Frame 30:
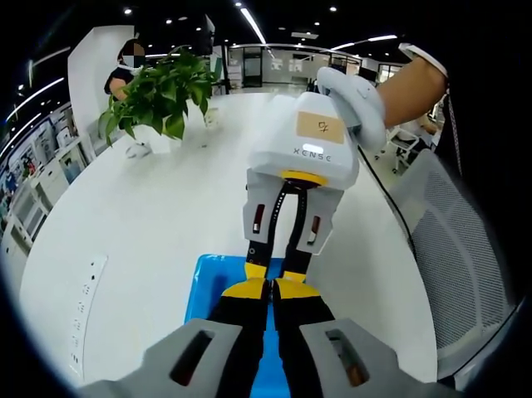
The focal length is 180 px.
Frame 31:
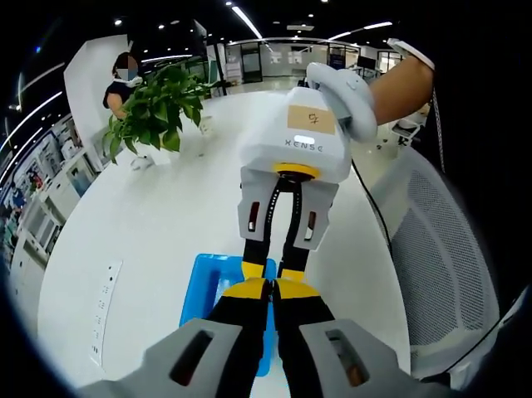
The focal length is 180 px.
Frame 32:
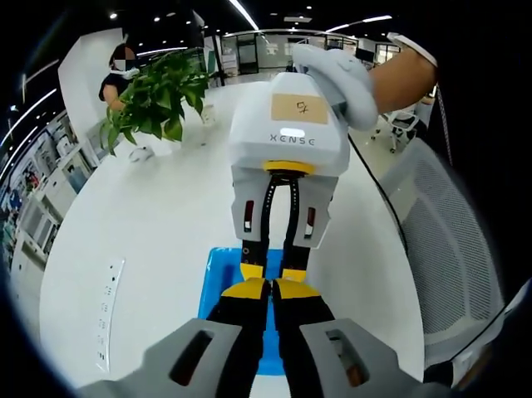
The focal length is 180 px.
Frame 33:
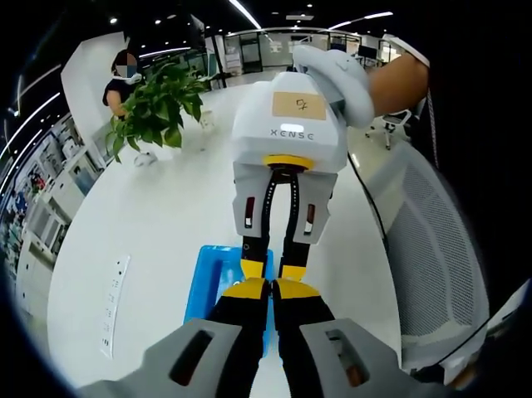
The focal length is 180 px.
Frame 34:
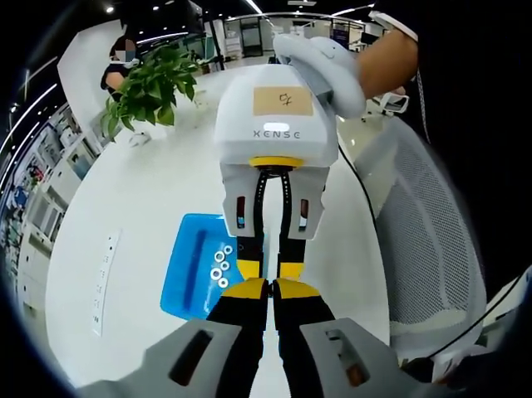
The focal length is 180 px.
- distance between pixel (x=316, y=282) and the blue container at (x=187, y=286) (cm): 21
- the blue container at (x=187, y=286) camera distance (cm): 24
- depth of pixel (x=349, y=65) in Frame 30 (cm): 406
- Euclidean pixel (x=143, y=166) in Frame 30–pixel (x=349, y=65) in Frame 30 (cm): 636
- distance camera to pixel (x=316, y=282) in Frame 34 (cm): 24
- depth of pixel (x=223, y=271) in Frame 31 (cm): 27
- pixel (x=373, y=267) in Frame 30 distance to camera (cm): 23
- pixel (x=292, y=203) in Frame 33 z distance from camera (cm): 15
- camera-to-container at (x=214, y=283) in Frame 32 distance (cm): 22
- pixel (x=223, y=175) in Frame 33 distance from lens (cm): 47
